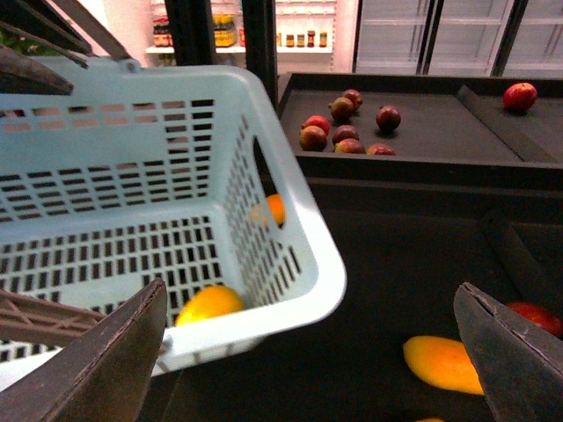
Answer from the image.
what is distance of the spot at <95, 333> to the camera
around 7.3cm
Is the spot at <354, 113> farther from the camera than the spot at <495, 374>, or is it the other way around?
the spot at <354, 113>
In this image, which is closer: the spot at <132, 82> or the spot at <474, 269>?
the spot at <132, 82>
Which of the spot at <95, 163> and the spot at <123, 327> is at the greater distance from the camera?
the spot at <95, 163>
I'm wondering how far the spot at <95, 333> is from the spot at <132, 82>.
around 32.8cm
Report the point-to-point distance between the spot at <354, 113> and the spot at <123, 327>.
around 111.4cm
